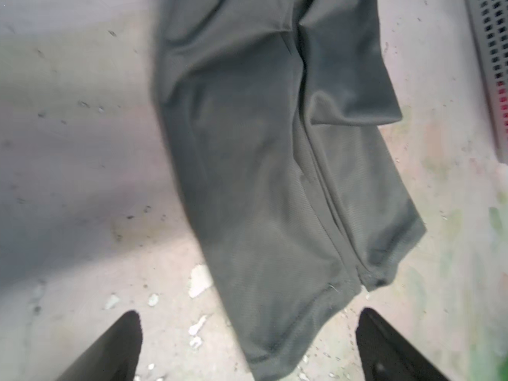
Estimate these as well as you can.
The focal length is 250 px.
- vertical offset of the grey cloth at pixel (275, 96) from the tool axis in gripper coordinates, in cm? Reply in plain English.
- The up/down move of the end effector in its own frame that lines it up with the grey cloth at pixel (275, 96) is 4.7 cm up.
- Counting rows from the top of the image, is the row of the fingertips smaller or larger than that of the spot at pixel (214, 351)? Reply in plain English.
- The row number is smaller for the fingertips.
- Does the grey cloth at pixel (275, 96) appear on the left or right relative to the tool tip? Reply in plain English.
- To line up with the grey cloth at pixel (275, 96), the gripper must shift right.
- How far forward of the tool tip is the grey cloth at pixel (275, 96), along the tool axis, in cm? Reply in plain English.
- In the pointing direction, the distance still to close between the jaws and the grey cloth at pixel (275, 96) is 14.7 cm.
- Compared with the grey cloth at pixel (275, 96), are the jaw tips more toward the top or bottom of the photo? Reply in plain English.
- The jaw tips are closer to the bottom edge than the grey cloth at pixel (275, 96).
